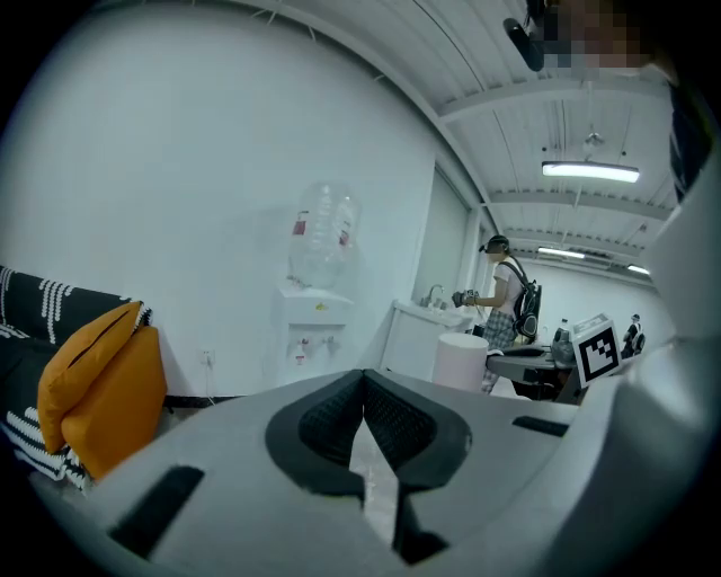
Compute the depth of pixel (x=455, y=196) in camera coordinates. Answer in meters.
2.26

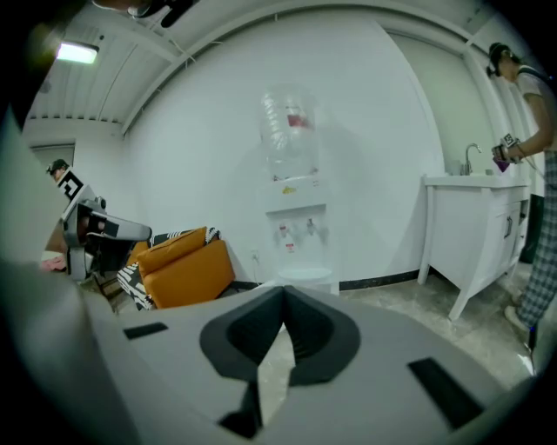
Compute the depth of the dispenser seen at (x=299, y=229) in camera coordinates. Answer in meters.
0.53

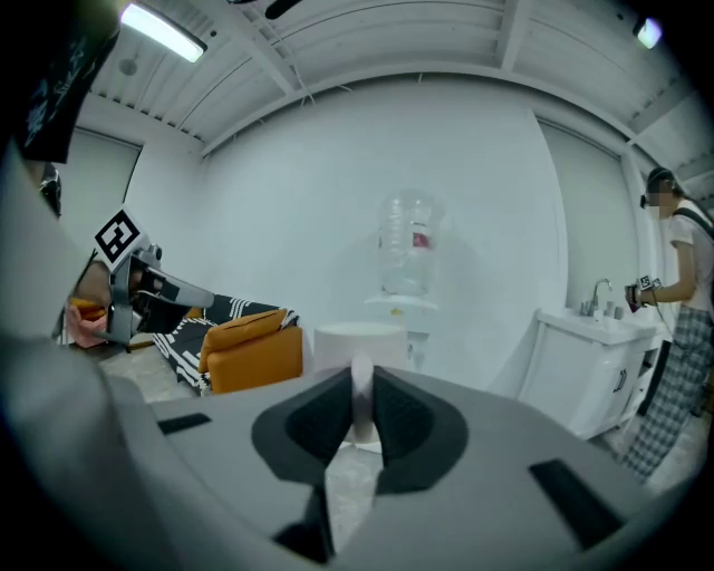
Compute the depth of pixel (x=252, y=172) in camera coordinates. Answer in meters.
1.43

